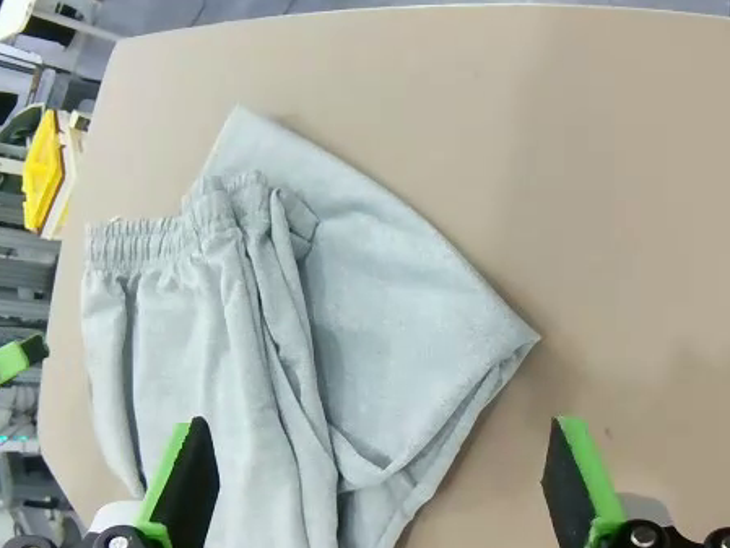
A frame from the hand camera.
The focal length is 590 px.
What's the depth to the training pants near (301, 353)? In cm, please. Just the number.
34.3

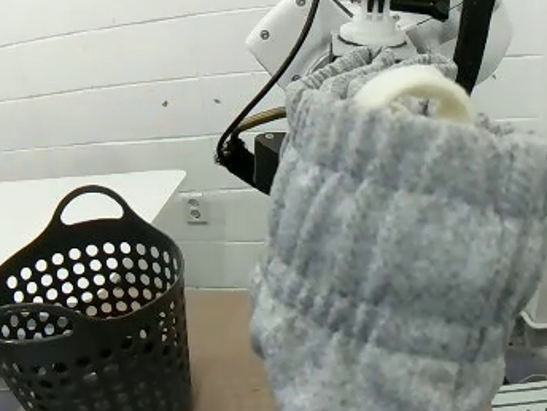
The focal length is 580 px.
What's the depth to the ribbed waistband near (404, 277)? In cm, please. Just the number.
8.0

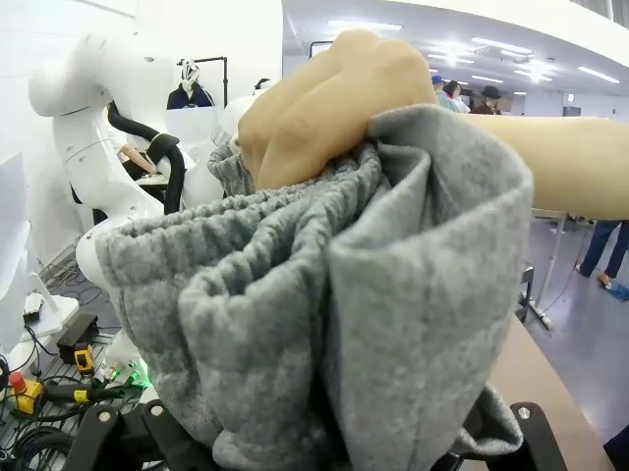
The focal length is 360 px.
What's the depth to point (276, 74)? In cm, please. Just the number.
376.3

